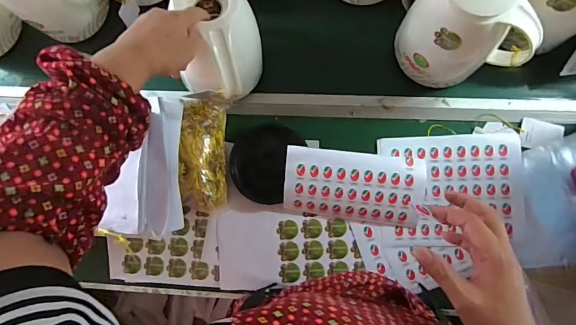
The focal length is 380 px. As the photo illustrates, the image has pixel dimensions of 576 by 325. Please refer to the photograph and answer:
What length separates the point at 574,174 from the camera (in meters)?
0.641

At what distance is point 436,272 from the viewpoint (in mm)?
356

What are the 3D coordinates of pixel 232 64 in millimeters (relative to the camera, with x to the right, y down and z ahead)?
(-75, -133, 519)

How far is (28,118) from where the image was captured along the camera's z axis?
348 mm

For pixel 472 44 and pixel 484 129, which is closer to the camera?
pixel 472 44

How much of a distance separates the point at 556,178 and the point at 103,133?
692 mm

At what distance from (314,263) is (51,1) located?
0.609m

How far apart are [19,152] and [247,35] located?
347mm

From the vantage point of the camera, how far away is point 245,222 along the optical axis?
67.5 centimetres

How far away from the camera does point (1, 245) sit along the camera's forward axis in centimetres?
28.9

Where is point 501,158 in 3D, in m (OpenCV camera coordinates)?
(0.364, -0.007, 0.651)

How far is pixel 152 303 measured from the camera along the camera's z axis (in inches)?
50.59

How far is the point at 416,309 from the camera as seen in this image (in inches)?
18.94

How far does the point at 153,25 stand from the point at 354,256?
479 millimetres

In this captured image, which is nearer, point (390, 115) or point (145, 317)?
point (390, 115)

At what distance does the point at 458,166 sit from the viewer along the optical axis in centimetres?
66.1

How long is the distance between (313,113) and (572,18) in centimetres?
40.7

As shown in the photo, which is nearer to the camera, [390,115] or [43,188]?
[43,188]

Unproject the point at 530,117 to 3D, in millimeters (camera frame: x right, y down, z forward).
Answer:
(416, -78, 654)

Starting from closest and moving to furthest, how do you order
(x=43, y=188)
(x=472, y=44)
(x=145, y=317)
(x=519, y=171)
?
(x=43, y=188) → (x=472, y=44) → (x=519, y=171) → (x=145, y=317)

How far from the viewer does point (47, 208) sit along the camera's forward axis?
12.39 inches

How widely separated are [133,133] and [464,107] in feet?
1.783

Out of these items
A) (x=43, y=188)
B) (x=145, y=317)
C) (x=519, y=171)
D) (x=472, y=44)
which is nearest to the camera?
(x=43, y=188)
